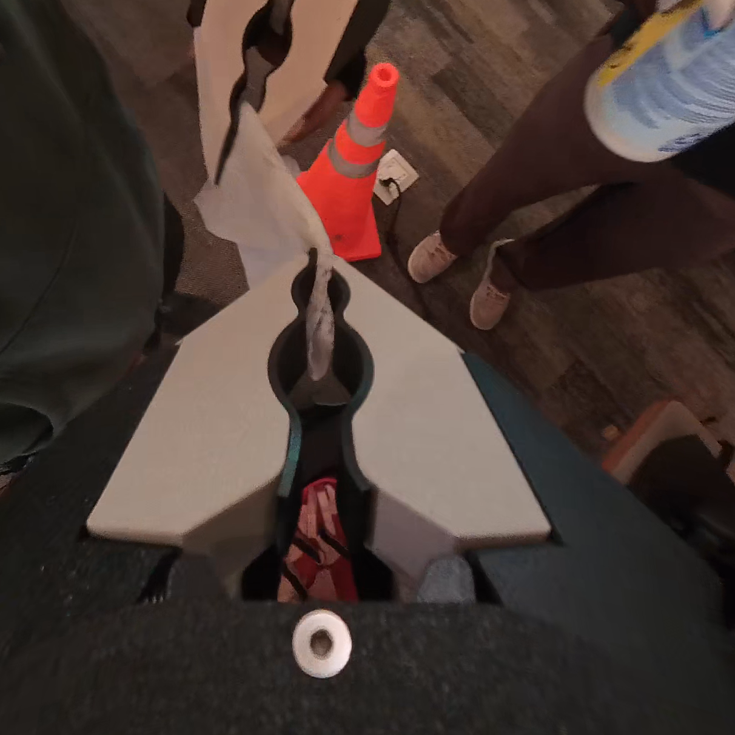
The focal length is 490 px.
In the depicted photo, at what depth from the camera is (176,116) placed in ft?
4.374

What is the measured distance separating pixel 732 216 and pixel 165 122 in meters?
1.375

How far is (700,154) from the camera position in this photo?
0.634 meters

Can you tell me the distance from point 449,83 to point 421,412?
1.781 metres

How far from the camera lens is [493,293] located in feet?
4.812

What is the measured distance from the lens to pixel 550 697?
0.173 ft

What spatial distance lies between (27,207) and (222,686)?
287mm

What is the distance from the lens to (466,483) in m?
0.075

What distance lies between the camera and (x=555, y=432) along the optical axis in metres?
0.084

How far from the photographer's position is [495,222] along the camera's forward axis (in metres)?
1.159

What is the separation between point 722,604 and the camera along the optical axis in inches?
26.18

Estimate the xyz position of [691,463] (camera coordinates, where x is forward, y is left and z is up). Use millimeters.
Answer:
(780, -462, -128)

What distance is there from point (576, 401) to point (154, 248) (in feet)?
4.910

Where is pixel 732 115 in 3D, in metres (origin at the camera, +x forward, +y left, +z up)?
(0.374, -0.276, 0.195)

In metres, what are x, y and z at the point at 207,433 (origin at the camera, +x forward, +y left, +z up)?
(0.078, 0.026, -0.010)

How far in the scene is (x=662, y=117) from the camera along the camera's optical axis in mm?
355
